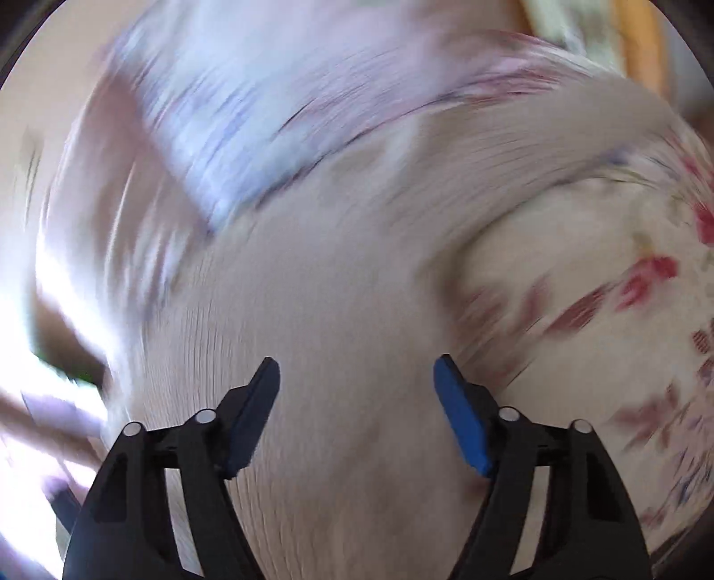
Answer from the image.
Q1. Say the depth of the spot at pixel (333,95). No need to be exact.
A1. approximately 22 cm

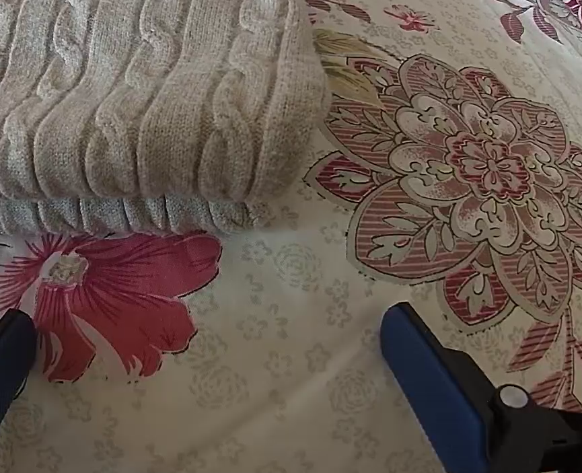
Q2. Say the depth of the spot at pixel (124,211). No need to be exact.
A2. approximately 10 cm

